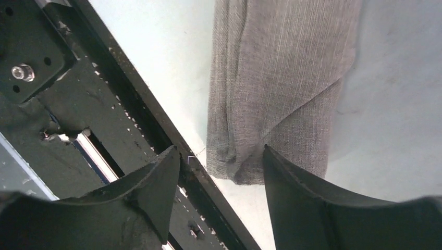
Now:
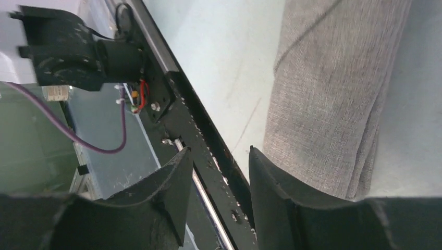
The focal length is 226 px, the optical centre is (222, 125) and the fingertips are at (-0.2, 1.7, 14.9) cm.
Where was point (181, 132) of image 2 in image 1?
[91, 121]
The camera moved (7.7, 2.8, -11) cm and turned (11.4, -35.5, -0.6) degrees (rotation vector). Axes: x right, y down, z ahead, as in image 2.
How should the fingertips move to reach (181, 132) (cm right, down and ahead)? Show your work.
In image 1: (91, 121)
Lens distortion: small
With the camera's turn undone = (91, 121) rotated by (-11.4, 35.5, 0.6) degrees = (243, 165)
Shift in x = 243 - 181 = 62 px
Pixels from centre = 243 - 222 = 21 px
Depth = (focal length * move right - pixels from centre * move ahead) / shift = (226 * 7.7 - 21 * (-11)) / 62 = (1740.2 - (-231)) / 62 = 1971.2 / 62 = 31.8 cm
Right of the camera = (x - centre x) * depth / focal length = (181 - 222) * 31.8 / 226 = -5.8 cm
Down from the camera = (y - centre y) * depth / focal length = (132 - 125) * 31.8 / 226 = 1.0 cm
Offset = (right, down, depth) - fingertips = (-5.8, 1.0, 31.8) - (-0.2, 1.7, 14.9) = (-5.6, -0.7, 16.9) cm
Would the fingertips close on that exact spot? no
